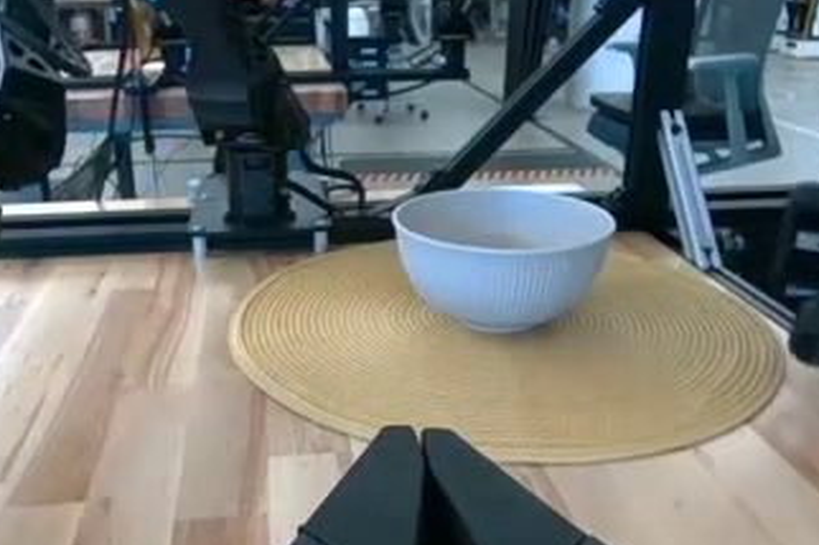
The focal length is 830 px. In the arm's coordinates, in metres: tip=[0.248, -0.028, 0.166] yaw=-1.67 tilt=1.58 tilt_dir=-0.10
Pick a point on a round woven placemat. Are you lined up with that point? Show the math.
Round woven placemat: at (649, 373)
Going straight down, the gripper lands: below the image
Gap right in the image ≈ 0.174 m
Gap up in the image ≈ 0.385 m
Image right, in the arm's axes = (cos(yaw), sin(yaw)) = (cos(-1.67), sin(-1.67)) = (-0.099, -0.995)
Image up, in the arm's axes = (-sin(yaw), cos(yaw)) = (0.995, -0.099)
Move = gap right * image right + gap up * image up = 0.174 * (-0.099, -0.995) + 0.385 * (0.995, -0.099) = (0.366, -0.211) m
New position = tip + move = (0.248, -0.028) + (0.366, -0.211) = (0.614, -0.239) m
Length of the move = sqrt(0.366^2 + (-0.211)^2) = 0.422 m
Lined up (within 0.02 m)? 0.422 >= 0.02, so no
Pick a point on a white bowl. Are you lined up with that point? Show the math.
White bowl: at (527, 283)
Going straight down, the gripper lands: below the image
Gap right in the image ≈ 0.098 m
Gap up in the image ≈ 0.408 m
Image right, in the arm's axes = (cos(yaw), sin(yaw)) = (cos(-1.67), sin(-1.67)) = (-0.099, -0.995)
Image up, in the arm's axes = (-sin(yaw), cos(yaw)) = (0.995, -0.099)
Move = gap right * image right + gap up * image up = 0.098 * (-0.099, -0.995) + 0.408 * (0.995, -0.099) = (0.396, -0.138) m
New position = tip + move = (0.248, -0.028) + (0.396, -0.138) = (0.644, -0.166) m
Length of the move = sqrt(0.396^2 + (-0.138)^2) = 0.419 m
Lined up (within 0.02 m)? 0.419 >= 0.02, so no
